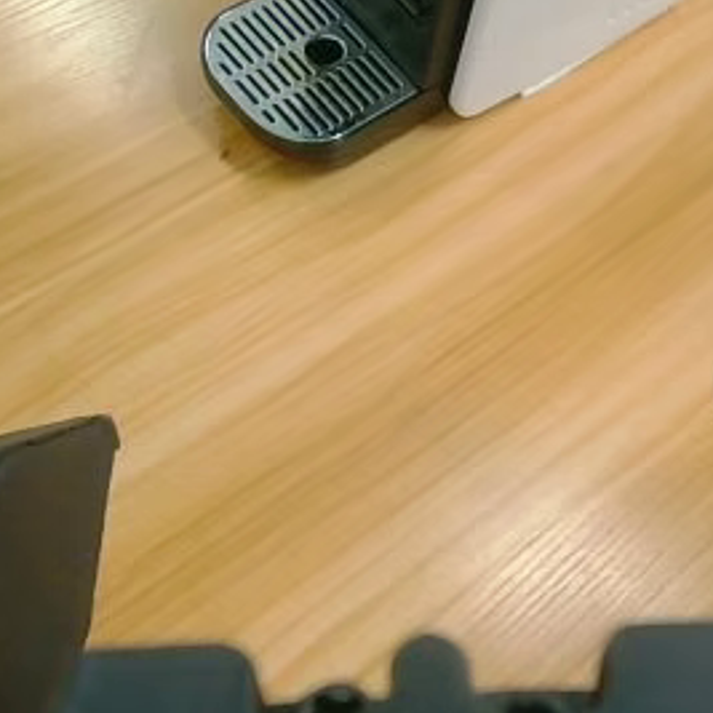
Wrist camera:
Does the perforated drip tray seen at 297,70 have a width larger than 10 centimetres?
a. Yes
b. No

b. No

